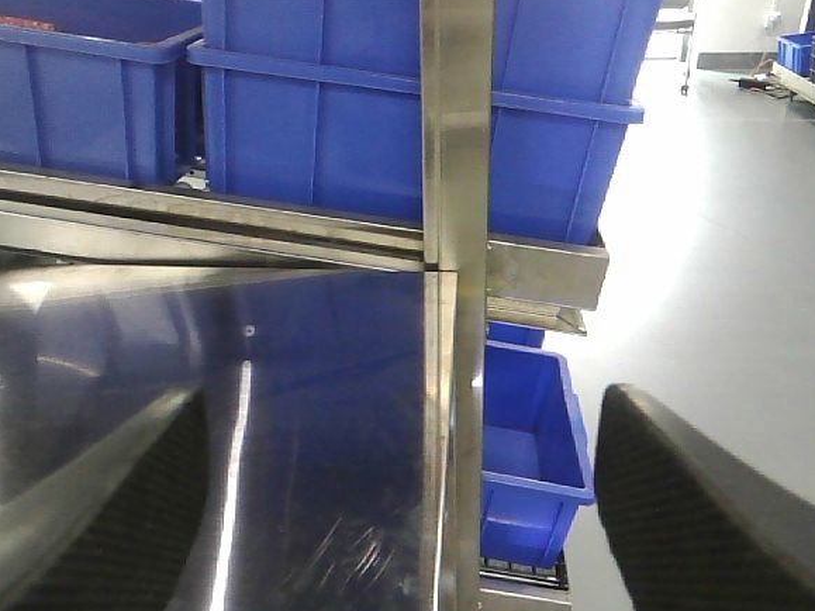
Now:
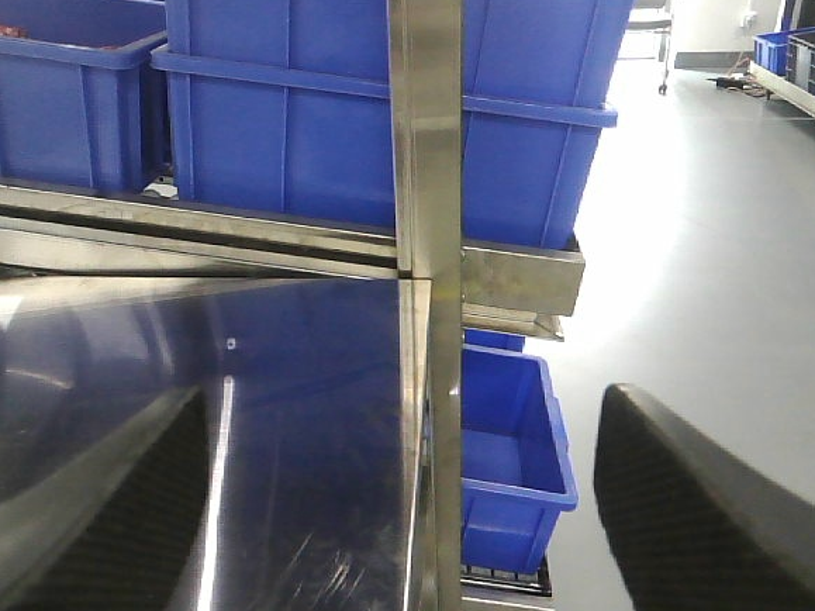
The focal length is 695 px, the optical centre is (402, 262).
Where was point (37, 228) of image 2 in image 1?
[73, 217]
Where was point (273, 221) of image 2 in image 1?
[303, 214]
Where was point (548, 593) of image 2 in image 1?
[565, 587]
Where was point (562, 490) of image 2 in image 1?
[581, 485]
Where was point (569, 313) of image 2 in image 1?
[592, 307]
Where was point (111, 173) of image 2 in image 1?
[146, 165]
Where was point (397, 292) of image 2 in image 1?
[423, 283]
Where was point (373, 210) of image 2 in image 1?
[401, 204]
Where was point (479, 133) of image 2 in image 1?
[507, 128]
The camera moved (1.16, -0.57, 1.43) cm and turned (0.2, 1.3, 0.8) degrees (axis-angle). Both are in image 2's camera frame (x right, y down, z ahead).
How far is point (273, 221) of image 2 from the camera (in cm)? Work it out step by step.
In image 1: (303, 214)
Lens distortion: small
Without the rotation = (303, 214) rotated by (-0.2, -1.3, -0.8) degrees = (286, 218)
Disparity in x = 286 - 273 = 13 px
Pixels from centre = 286 - 402 = -116 px
Depth = (focal length × move right - pixels from centre × move ahead) / disparity = (695 × 1.16 - (-116) × 1.43) / 13 = (806.2 - (-165.88)) / 13 = 972.08 / 13 = 74.8 cm
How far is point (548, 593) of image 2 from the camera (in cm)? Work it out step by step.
In image 1: (565, 587)
Lens distortion: small
Without the rotation = (565, 587) rotated by (-0.2, -1.3, -0.8) degrees = (553, 586)
Disparity in y = 586 - 593 = -7 px, too small to triangulate
Depth ≈ 108.4 cm
